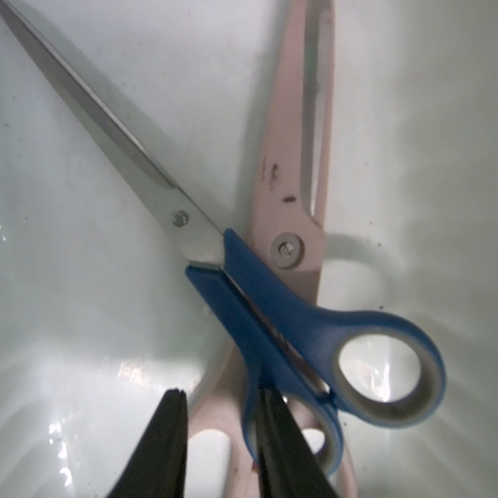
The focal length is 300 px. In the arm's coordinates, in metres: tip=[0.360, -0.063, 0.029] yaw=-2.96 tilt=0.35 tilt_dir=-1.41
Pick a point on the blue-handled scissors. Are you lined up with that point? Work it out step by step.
Blue-handled scissors: pixel (240, 287)
Going straight down, the gripper lands at: (221, 399)
Error right in the image: about 0.006 m
Error up in the image: about 0.037 m
Image right, in the arm's axes = (cos(yaw), sin(yaw)) = (cos(-2.96), sin(-2.96)) = (-0.984, -0.181)
Image up, in the arm's axes = (-sin(yaw), cos(yaw)) = (0.181, -0.984)
Move = error right * image right + error up * image up = 0.006 * (-0.984, -0.181) + 0.037 * (0.181, -0.984) = (0.001, -0.037) m
Target = tip + move = (0.360, -0.063) + (0.001, -0.037) = (0.361, -0.100) m
Length of the move = sqrt(0.001^2 + (-0.037)^2) = 0.037 m
Lined up (within 0.02 m)? 0.037 >= 0.02, so no
